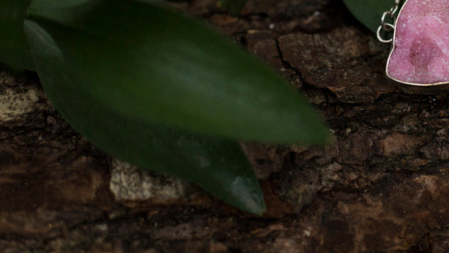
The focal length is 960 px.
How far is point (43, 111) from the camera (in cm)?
21.5
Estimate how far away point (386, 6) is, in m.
0.23
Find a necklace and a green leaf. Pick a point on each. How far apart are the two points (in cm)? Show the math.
Necklace: pixel (434, 28), depth ~ 22.4 cm
Green leaf: pixel (177, 74), depth ~ 18.5 cm
Difference in the image plane ~ 5.5 cm
Depth difference = 22.4 - 18.5 = 3.9 cm
Total distance = sqrt(difference in the image plane**2 + depth difference**2) = sqrt(5.5**2 + 3.9**2) = 6.7 cm
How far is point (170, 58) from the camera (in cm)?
18.7
